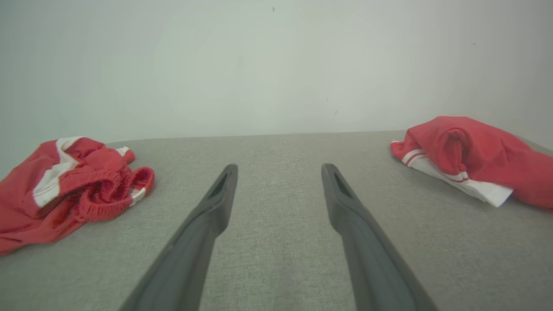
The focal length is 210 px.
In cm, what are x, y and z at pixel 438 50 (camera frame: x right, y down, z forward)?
(46.0, -32.5, 56.9)

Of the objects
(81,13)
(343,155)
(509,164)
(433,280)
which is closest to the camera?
(433,280)

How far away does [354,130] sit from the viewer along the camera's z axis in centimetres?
66.1

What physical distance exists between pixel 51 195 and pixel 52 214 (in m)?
0.022

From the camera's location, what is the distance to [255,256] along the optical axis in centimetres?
20.3

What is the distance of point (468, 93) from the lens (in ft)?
2.103

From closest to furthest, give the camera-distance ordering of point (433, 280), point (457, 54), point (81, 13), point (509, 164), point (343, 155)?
point (433, 280) < point (509, 164) < point (343, 155) < point (81, 13) < point (457, 54)

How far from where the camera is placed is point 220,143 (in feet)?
1.334

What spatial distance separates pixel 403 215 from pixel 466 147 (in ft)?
0.366

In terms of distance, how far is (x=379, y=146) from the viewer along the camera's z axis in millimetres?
405

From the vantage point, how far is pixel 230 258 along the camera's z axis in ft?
0.662

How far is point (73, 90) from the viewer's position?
20.26 inches

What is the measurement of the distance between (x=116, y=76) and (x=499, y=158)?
0.764m

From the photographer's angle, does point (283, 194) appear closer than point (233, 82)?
Yes

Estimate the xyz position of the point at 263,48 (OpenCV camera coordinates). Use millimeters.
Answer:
(-32, -296, 523)

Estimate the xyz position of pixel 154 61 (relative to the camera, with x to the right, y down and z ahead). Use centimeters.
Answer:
(-30.4, -25.7, 51.0)

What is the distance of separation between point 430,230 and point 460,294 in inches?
2.72

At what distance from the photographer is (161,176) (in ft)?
1.024

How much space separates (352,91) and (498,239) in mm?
484

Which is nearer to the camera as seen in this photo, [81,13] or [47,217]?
[47,217]

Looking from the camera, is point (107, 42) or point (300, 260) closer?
point (300, 260)

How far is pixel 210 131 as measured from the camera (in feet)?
1.994
